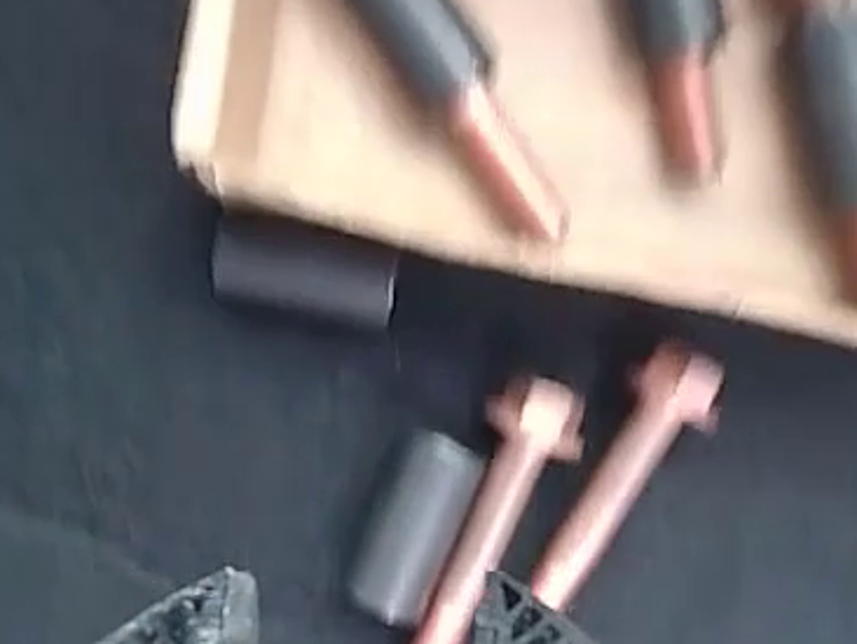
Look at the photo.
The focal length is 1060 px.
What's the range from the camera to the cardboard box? approximately 21.8 cm
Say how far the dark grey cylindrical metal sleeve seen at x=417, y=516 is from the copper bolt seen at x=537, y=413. approximately 3.2 cm
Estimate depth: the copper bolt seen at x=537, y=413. approximately 21.4 cm
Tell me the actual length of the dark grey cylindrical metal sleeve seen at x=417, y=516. approximately 4.1 cm
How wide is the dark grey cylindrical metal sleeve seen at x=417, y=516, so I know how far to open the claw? approximately 1.7 cm
